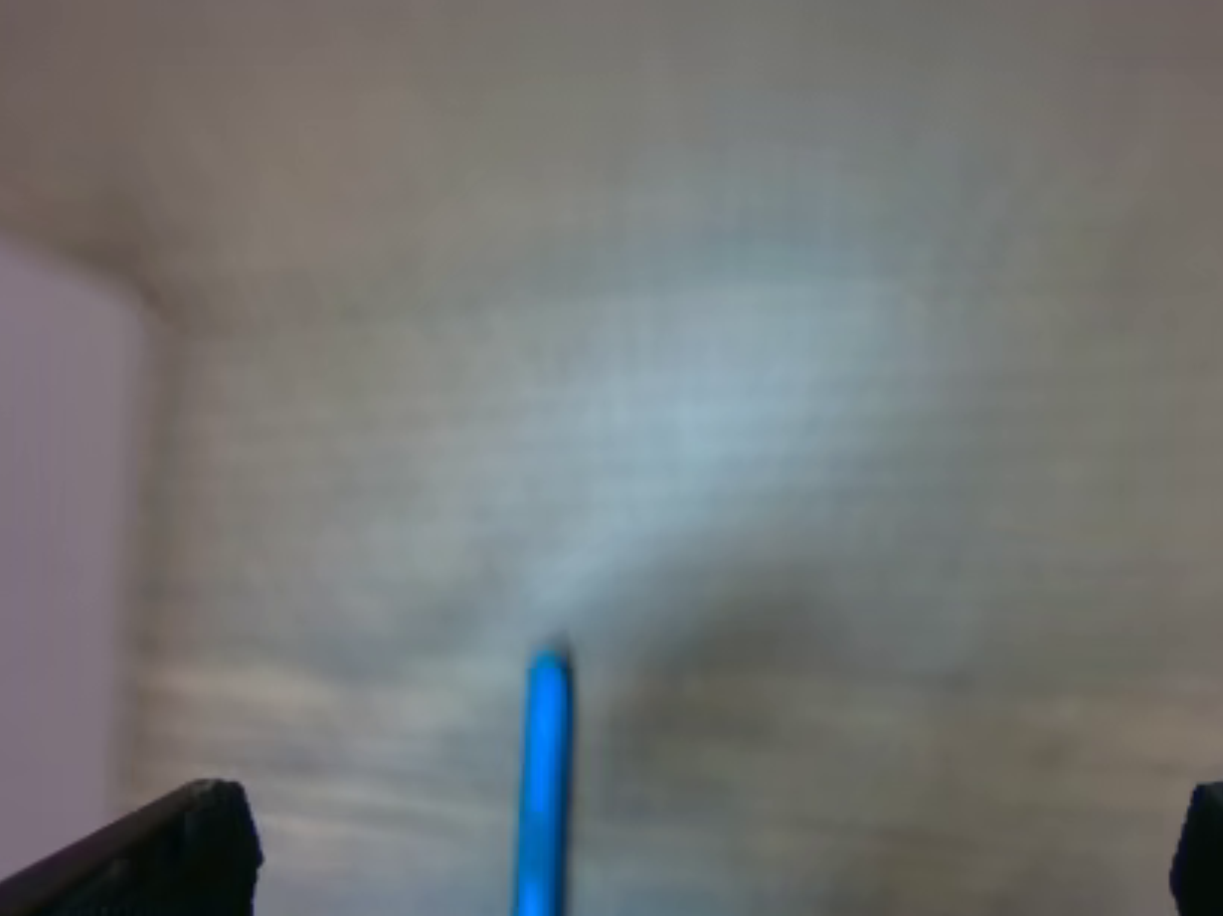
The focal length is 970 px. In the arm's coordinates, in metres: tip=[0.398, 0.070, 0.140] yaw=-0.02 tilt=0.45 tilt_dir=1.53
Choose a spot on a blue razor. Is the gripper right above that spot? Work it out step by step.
Blue razor: at (544, 824)
Spot straight below the gripper: (697, 635)
Gap right in the picture ≈ -0.037 m
Gap up in the picture ≈ -0.045 m
Picture right, in the arm's axes = (cos(yaw), sin(yaw)) = (cos(-0.02), sin(-0.02)) = (1.000, -0.020)
Picture up, in the arm's axes = (-sin(yaw), cos(yaw)) = (0.020, 1.000)
Move = gap right × picture right + gap up × picture up = -0.037 × (1.000, -0.020) + (-0.045) × (0.020, 1.000) = (-0.038, -0.044) m
Target = tip + move = (0.398, 0.070) + (-0.038, -0.044) = (0.360, 0.026) m
Distance to move = √((-0.038)² + (-0.044)²) = 0.058 m
Lined up (within 0.02 m)? 0.058 ≥ 0.02, so no
